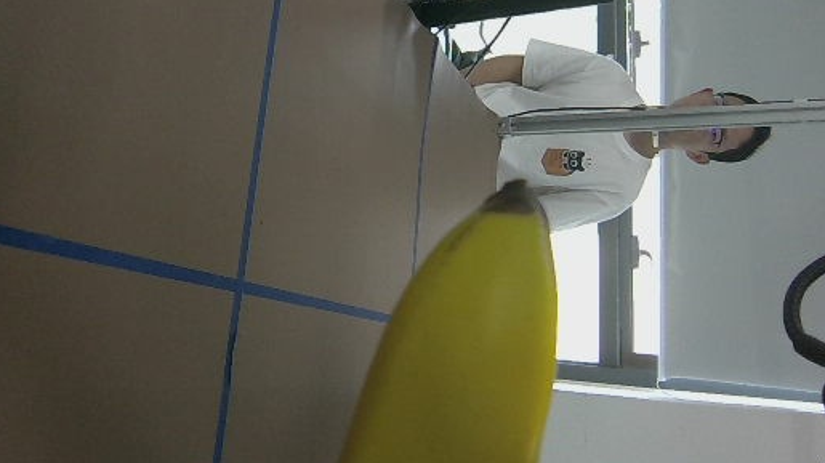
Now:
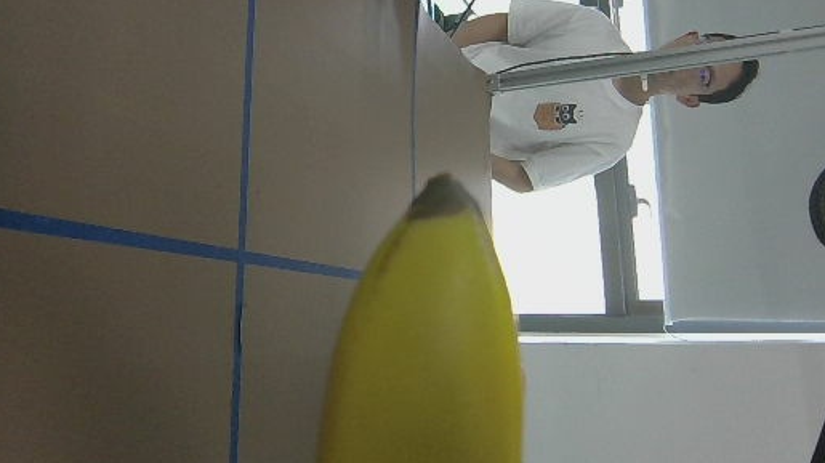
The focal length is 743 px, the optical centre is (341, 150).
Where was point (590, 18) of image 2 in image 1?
[605, 67]
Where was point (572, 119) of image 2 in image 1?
[580, 166]
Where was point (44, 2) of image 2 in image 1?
[69, 25]
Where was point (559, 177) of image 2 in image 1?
[562, 222]
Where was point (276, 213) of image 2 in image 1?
[277, 245]
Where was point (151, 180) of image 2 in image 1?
[157, 205]
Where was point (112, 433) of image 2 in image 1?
[96, 456]
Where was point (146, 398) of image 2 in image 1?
[132, 423]
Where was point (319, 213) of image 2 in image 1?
[320, 247]
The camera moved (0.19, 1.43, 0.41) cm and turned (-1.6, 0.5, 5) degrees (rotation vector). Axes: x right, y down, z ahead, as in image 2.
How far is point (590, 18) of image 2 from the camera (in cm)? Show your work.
Same point in image 1: (605, 67)
Lens distortion: small
Without the rotation = (605, 67) rotated by (1.6, -0.5, -5) degrees = (590, 24)
Shift in y = 24 − 18 = 6 px, too small to triangulate
Depth by eye ≈ 214.4 cm
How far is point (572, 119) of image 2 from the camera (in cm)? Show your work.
Same point in image 1: (580, 166)
Lens distortion: small
Without the rotation = (580, 166) rotated by (1.6, -0.5, -5) degrees = (572, 125)
Shift in y = 125 − 119 = 6 px, too small to triangulate
Depth by eye ≈ 205.8 cm
